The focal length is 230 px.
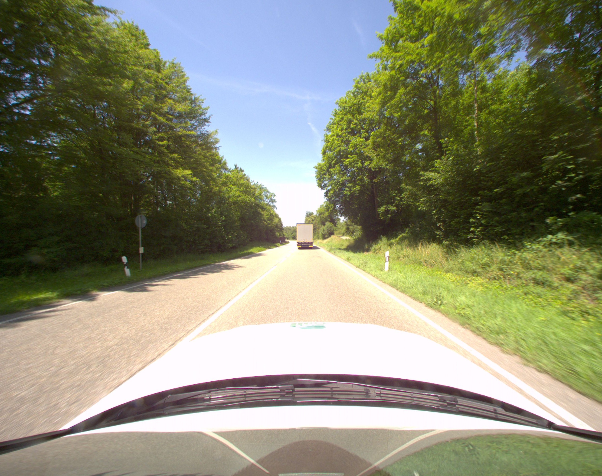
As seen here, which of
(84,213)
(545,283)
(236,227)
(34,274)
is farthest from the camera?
(236,227)

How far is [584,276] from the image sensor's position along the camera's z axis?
5.06m

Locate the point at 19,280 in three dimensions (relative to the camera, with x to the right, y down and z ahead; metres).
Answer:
(-9.91, 1.51, 7.82)

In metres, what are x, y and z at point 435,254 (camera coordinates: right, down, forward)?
(6.24, 0.83, 10.82)

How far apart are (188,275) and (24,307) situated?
17.2ft

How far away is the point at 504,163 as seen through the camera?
7.85 meters

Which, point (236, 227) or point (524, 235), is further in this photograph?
point (236, 227)

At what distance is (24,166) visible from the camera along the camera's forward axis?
8.03m

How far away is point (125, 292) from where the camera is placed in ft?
22.6

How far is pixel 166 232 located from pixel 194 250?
13.6 ft

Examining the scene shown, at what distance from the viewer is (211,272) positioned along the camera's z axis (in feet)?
35.6

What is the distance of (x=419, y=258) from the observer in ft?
39.5

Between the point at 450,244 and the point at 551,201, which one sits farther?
the point at 450,244

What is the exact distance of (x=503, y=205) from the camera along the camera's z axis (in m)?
8.09

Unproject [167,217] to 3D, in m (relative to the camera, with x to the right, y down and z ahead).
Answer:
(-11.29, -1.52, 18.41)

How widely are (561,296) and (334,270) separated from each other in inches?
295

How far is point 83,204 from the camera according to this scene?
31.9 ft

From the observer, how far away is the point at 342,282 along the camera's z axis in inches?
311

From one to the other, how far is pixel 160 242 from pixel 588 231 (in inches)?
863

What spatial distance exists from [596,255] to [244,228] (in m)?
40.5

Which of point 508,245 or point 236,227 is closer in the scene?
point 508,245

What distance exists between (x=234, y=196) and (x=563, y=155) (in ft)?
101

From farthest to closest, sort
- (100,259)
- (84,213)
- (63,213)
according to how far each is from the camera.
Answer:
1. (100,259)
2. (84,213)
3. (63,213)
